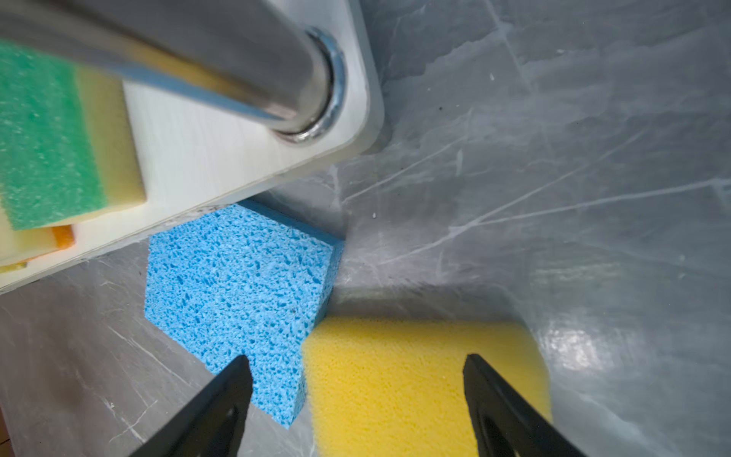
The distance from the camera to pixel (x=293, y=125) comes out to 7.1 cm.
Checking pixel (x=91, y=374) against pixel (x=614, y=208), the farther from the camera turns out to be pixel (x=91, y=374).
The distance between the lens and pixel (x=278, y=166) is 8.4 cm.
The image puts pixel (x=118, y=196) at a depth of 10.1 cm.
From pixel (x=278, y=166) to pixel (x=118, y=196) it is 7.0 cm.
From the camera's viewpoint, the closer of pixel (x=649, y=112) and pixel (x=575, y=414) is pixel (x=649, y=112).
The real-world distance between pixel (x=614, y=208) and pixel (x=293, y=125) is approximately 12.7 cm.
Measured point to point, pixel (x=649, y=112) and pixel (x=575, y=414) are 12.3 cm apart.
